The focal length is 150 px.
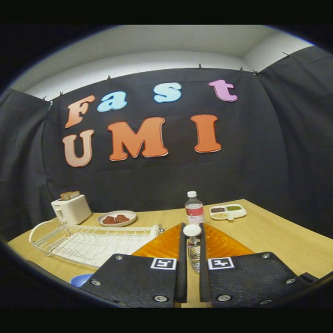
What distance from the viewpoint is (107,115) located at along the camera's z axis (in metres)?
0.835

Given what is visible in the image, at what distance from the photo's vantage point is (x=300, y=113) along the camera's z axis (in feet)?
1.774

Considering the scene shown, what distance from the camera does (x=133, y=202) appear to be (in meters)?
0.810

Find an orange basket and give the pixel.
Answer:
(161, 247)

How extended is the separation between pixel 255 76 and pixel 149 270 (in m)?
1.203

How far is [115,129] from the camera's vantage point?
0.825 m

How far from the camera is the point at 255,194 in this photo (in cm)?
76.2

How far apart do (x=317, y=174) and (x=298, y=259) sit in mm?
604

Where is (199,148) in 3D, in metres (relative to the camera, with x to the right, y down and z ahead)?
(0.176, -0.113, 0.785)

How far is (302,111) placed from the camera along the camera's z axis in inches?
20.67

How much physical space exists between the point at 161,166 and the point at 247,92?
77.2 cm

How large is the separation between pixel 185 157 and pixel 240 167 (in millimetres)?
321

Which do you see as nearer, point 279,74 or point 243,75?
point 279,74

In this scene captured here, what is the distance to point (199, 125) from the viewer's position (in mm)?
786

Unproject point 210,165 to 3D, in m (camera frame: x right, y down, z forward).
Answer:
(0.234, -0.008, 0.782)

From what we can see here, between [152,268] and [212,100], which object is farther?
[212,100]

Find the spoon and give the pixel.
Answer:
[192, 231]

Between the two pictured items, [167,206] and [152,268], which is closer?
[152,268]

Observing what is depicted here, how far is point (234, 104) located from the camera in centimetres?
77.6
